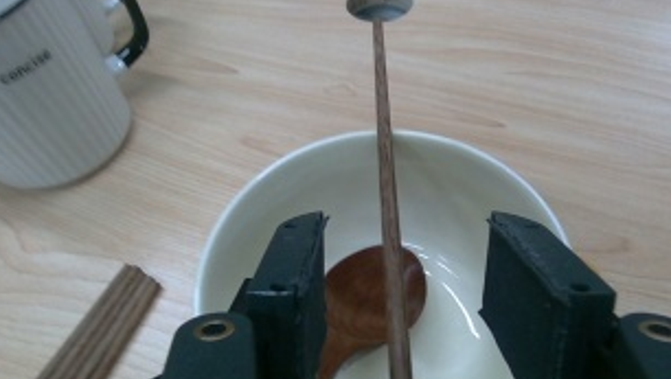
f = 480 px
Out of the mug seen at (14, 77) and the bowl seen at (472, 176), the one further from the camera is the mug.
The distance between the lens and the surface at (91, 292) is 236 mm.
The difference in camera distance, the surface at (549, 134) minus the dark wooden spoon seen at (362, 290), is 75 mm.
For the thin wooden chopstick seen at (384, 154) versus the surface at (340, 66), the deeper object is the surface at (340, 66).
